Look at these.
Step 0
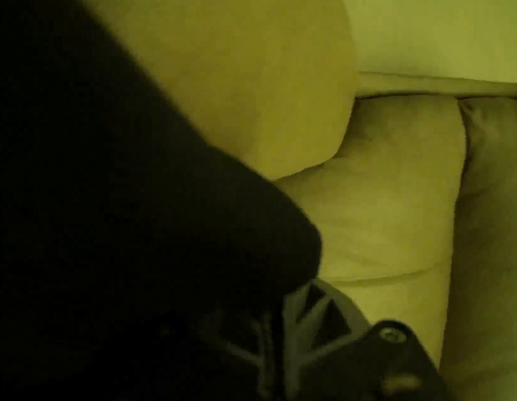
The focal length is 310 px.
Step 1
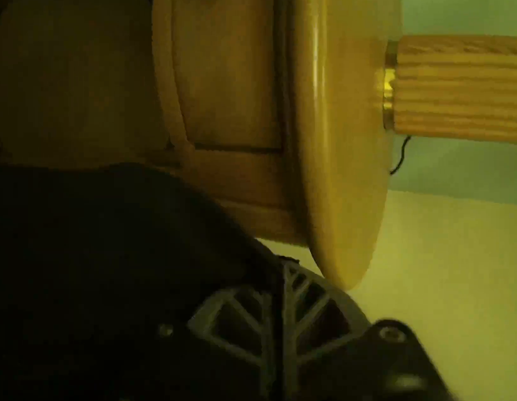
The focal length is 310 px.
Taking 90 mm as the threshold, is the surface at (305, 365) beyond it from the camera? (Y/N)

N

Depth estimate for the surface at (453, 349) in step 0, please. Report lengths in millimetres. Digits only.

471

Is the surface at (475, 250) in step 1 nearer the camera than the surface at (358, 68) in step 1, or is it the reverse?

surface at (358, 68) in step 1

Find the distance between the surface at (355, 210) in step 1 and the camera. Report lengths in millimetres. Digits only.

251

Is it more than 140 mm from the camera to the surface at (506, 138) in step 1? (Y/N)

Y

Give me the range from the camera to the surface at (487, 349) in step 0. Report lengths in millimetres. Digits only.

428

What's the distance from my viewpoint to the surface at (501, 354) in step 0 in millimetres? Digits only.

413

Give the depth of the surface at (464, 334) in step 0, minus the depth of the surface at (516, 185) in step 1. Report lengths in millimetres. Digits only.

-440

